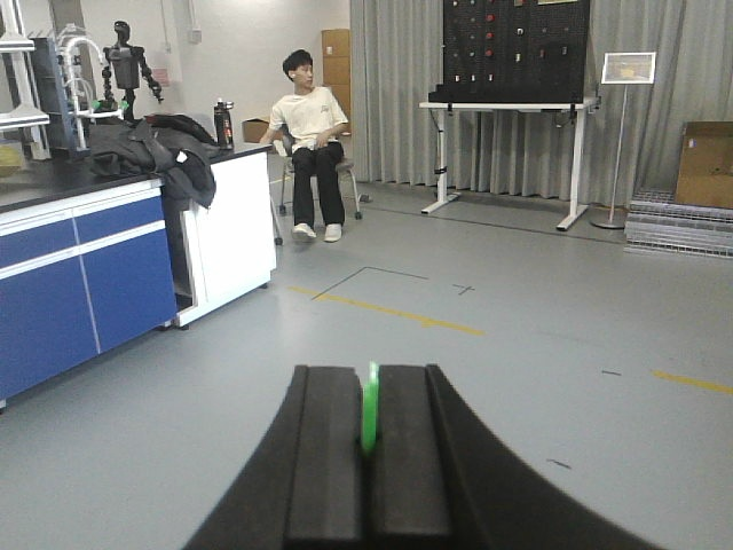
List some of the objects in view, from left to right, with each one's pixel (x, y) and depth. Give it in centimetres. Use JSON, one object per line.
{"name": "blue and white cabinet", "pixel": [85, 275], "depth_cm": 212.6}
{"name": "black jacket", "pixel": [181, 160], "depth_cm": 234.1}
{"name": "black bottle", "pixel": [222, 119], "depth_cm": 263.0}
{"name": "white table", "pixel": [226, 252], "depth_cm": 269.2}
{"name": "black pegboard", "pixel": [495, 50], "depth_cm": 367.3}
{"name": "sign stand", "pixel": [627, 69], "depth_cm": 347.9}
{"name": "metal rack stack", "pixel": [655, 222], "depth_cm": 341.4}
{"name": "cardboard box", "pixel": [706, 173], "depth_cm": 336.7}

